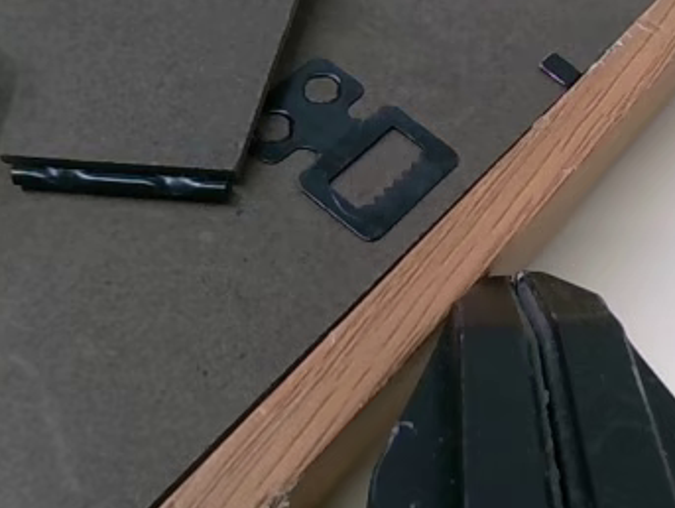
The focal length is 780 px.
**Question:** What distance separates the surface at (x=54, y=107) from the camera?
**Answer:** 11.7 cm

**Question:** How far away from the viewer does the surface at (x=311, y=241) sit?
**Answer:** 10.4 cm

**Question:** I'd like to know the distance between the surface at (x=54, y=107) and the surface at (x=622, y=351).
**Answer:** 8.7 cm

